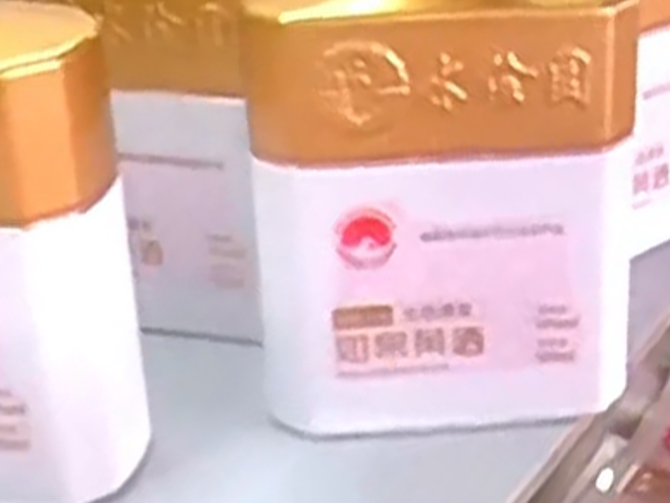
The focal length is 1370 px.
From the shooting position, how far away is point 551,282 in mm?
404

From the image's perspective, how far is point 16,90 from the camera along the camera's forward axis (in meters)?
0.347

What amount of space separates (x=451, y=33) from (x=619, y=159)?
0.209 ft

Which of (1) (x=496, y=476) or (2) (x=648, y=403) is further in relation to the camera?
(2) (x=648, y=403)

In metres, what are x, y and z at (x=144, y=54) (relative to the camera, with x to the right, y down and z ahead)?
(-0.061, -0.063, 0.446)

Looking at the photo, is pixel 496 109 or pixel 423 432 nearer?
pixel 496 109

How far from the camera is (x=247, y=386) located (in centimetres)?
44.7

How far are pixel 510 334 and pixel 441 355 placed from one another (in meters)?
0.022

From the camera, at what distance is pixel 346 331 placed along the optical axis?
41.0 cm

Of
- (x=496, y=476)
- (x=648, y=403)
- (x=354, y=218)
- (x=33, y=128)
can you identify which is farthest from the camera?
(x=648, y=403)

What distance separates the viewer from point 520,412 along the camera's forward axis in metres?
0.422

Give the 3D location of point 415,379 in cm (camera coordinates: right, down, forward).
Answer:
(2.4, 3.8, 41.6)

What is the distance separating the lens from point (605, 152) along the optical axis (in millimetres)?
381

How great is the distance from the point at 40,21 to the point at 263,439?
0.476 feet

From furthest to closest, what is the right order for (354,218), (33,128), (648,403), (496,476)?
(648,403) → (496,476) → (354,218) → (33,128)

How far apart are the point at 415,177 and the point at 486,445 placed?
9.4 cm

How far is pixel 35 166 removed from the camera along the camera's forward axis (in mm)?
357

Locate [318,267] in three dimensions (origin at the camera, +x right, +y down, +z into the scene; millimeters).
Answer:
(-4, 4, 404)

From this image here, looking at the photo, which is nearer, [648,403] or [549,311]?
[549,311]

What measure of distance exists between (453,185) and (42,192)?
111 millimetres

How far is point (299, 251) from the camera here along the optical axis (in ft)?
1.325

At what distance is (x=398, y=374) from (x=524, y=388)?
0.039 m

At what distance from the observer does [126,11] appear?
1.447ft
